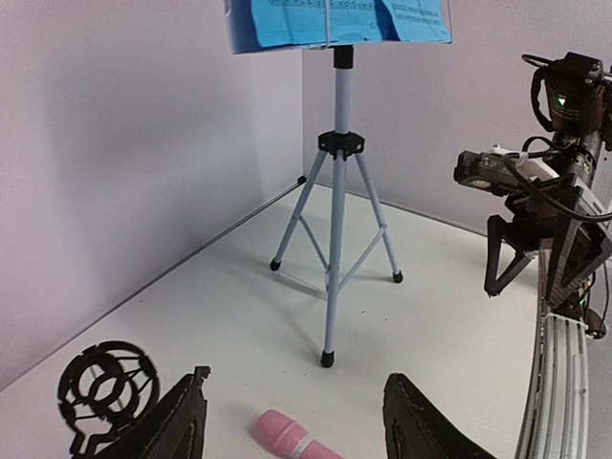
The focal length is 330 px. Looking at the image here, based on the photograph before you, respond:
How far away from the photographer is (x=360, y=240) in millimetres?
743

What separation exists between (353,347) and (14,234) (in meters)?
0.572

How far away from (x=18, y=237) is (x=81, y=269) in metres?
0.139

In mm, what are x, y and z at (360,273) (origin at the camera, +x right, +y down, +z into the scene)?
(129, 100, 643)

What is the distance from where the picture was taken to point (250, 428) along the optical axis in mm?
376

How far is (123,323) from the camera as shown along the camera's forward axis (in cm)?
52.5

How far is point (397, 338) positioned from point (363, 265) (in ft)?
0.645

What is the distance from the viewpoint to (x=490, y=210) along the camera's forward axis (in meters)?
0.759

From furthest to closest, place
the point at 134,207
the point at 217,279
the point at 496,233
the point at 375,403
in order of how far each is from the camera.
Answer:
1. the point at 217,279
2. the point at 134,207
3. the point at 375,403
4. the point at 496,233

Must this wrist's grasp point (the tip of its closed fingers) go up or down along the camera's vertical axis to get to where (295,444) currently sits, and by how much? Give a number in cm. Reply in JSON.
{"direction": "down", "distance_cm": 21.4}

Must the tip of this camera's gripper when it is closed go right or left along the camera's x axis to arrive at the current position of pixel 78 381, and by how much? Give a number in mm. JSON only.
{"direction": "left", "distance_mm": 186}

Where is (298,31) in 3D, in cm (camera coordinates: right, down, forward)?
(0.2, -15.8, 23.6)

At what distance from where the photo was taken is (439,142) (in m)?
0.761

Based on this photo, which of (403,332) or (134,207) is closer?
(403,332)

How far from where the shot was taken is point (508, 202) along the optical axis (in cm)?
28.3

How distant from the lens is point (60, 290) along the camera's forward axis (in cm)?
46.7

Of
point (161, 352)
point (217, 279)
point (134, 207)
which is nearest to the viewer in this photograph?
point (161, 352)

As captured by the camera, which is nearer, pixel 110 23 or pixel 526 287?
pixel 110 23

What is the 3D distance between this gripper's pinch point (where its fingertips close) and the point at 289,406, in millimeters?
371

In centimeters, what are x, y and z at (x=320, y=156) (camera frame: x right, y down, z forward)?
(3.4, -9.5, 45.2)

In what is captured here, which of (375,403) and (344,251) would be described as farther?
(344,251)

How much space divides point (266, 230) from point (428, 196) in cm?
45.1

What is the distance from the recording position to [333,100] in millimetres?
875

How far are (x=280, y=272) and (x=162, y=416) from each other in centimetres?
59.2

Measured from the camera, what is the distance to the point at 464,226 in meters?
0.813

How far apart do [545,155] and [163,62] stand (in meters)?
0.603

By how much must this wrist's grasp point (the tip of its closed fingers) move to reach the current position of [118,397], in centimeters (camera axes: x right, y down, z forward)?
(-14.3, 8.6, 11.5)
